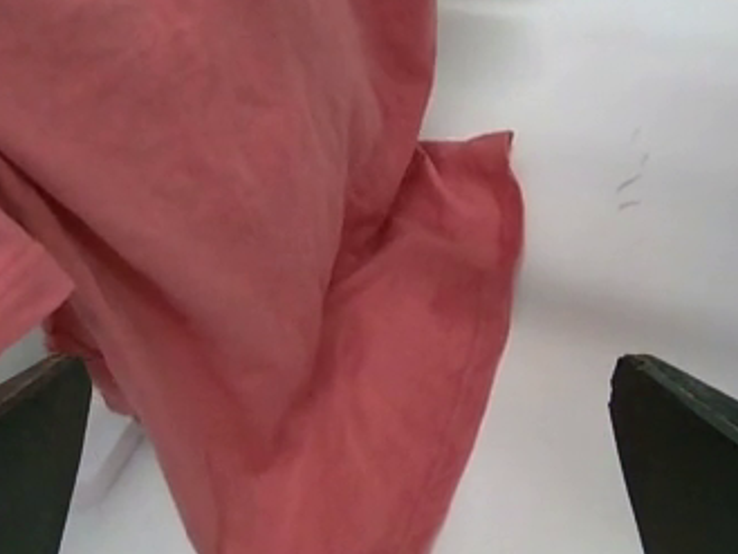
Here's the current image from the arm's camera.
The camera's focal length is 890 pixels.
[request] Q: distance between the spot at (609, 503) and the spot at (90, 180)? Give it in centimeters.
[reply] about 31.2 cm
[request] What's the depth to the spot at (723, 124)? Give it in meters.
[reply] about 0.577 m
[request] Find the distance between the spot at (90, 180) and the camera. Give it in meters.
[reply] about 0.352 m
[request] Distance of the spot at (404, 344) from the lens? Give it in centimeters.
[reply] about 56.2 cm
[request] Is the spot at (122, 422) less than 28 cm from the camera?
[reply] nope
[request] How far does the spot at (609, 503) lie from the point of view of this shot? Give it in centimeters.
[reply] about 47.3 cm
